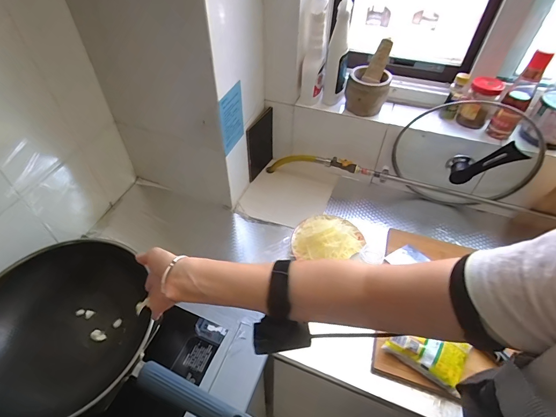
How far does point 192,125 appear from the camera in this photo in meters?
0.775

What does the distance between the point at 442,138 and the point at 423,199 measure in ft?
0.703

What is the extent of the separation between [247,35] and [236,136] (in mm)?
247

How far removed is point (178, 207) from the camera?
102.8 centimetres

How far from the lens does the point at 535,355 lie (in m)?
0.263

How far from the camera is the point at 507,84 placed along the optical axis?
78.4cm

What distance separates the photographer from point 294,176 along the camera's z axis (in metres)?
1.046

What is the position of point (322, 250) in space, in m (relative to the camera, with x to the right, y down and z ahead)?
(0.103, 0.096, 0.780)

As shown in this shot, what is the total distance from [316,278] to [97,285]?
1.689 feet

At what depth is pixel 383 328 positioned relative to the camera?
35.4 cm

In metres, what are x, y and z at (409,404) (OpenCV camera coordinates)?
(0.241, 0.359, 0.637)

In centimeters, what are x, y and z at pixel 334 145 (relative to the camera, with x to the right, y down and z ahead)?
(15.5, -17.6, 92.3)

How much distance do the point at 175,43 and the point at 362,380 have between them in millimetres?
746

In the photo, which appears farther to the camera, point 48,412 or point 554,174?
point 554,174

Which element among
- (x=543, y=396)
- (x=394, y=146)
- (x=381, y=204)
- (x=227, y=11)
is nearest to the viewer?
(x=543, y=396)

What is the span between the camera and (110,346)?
1.966ft

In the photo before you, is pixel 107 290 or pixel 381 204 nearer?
pixel 107 290

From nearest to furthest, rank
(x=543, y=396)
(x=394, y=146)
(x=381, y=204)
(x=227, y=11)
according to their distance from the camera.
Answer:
1. (x=543, y=396)
2. (x=227, y=11)
3. (x=394, y=146)
4. (x=381, y=204)

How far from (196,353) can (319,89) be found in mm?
686

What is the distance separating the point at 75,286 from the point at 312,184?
682 mm

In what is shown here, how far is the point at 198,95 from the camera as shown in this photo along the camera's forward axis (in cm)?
69.9

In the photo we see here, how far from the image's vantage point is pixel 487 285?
0.860ft
